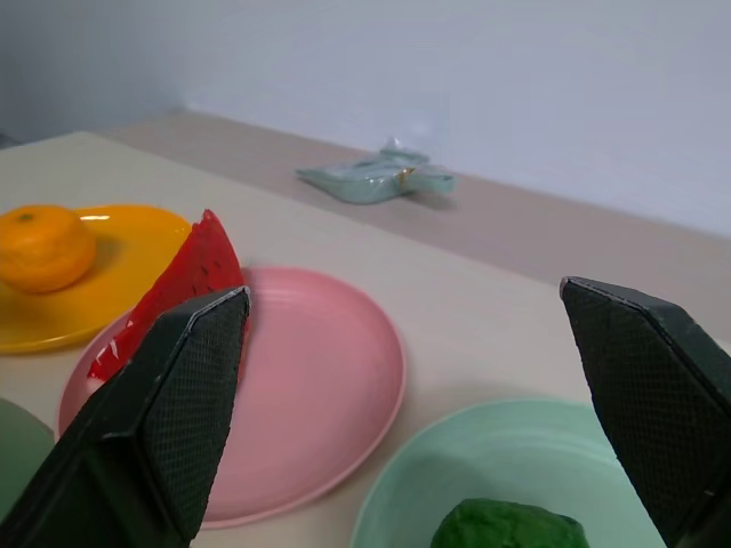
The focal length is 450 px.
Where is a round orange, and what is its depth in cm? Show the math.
Pixel: (42, 246)
Endpoints: (49, 204), (49, 292)
Size in the image = 292 - 204 = 88 px
Physical size ≈ 7.2 cm
Distance from the camera = focal length × physical size / size in the image = 450 × 7.2 / 88 = 36.8 cm
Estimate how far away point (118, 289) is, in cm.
36.0
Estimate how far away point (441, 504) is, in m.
0.21
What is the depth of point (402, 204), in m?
0.51
